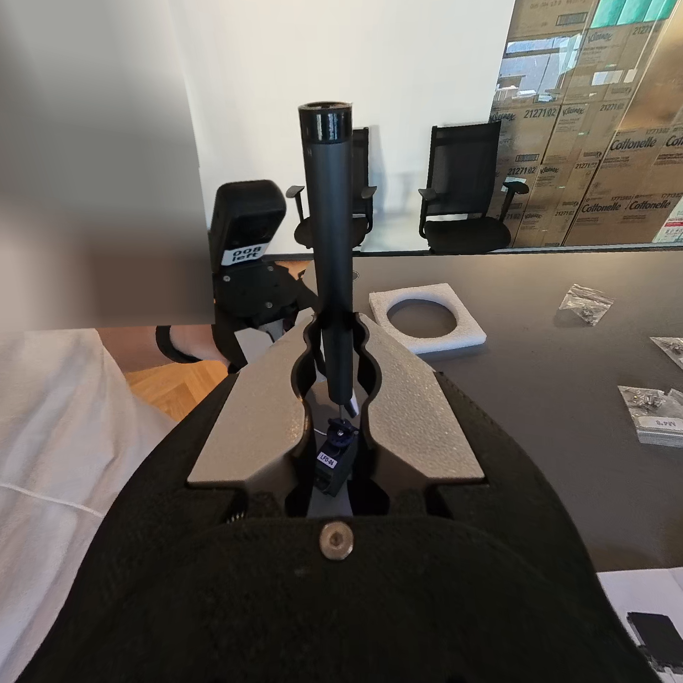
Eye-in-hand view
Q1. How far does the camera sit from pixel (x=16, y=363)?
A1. 16.9cm.

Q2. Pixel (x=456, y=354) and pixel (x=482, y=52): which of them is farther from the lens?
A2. Pixel (x=482, y=52).

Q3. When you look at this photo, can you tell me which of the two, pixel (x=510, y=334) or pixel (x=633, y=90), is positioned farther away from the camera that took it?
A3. Pixel (x=633, y=90).

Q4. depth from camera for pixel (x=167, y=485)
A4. 6.3cm.

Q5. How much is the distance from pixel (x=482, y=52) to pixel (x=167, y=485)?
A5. 253.7cm.

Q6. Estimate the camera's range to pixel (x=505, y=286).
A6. 42.2cm.

